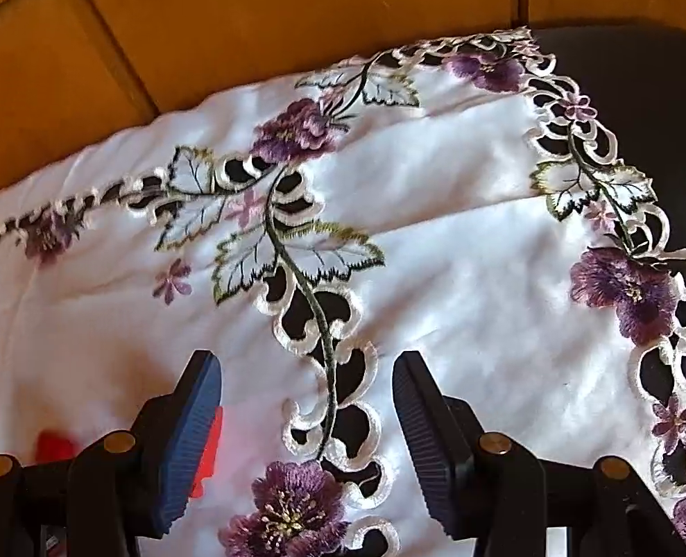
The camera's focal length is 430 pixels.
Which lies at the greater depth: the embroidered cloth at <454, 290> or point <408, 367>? the embroidered cloth at <454, 290>
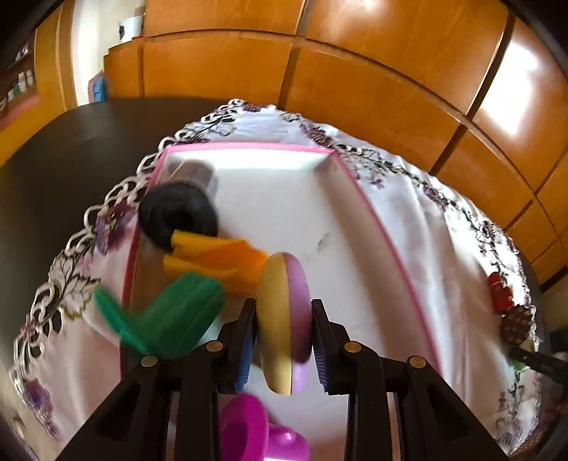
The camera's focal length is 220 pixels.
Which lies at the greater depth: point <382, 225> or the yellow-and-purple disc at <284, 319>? point <382, 225>
